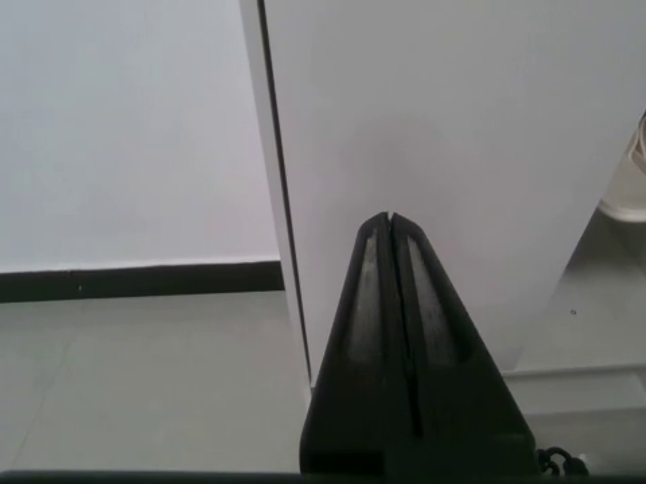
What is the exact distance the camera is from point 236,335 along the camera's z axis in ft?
2.295

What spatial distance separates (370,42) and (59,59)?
0.430 metres

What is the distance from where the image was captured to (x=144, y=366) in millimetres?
673

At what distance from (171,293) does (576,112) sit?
0.655 metres

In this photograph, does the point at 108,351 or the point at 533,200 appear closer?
the point at 533,200

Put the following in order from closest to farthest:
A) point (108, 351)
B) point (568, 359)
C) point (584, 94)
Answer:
point (584, 94) → point (568, 359) → point (108, 351)

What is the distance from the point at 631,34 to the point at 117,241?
0.671 metres

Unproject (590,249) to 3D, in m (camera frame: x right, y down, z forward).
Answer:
(0.386, 0.011, 0.617)

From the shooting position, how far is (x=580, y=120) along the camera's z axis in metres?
0.265

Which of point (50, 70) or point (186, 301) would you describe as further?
point (186, 301)

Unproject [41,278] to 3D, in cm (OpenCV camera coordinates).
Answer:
(-44.3, 5.9, 73.1)

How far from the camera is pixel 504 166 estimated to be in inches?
11.24

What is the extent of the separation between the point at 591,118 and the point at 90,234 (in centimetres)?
66.1

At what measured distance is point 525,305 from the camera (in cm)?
39.5

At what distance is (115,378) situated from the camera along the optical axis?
665 millimetres

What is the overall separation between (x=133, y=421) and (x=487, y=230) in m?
0.543

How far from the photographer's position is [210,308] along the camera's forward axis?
0.735 metres

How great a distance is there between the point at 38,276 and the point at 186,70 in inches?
17.27

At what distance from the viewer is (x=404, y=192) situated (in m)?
0.295

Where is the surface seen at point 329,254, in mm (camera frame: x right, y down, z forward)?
(5, 10, 330)

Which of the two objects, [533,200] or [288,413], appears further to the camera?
[288,413]

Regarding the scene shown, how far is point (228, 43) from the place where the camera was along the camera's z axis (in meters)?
0.492

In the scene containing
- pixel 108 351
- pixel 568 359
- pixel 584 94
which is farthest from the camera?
pixel 108 351
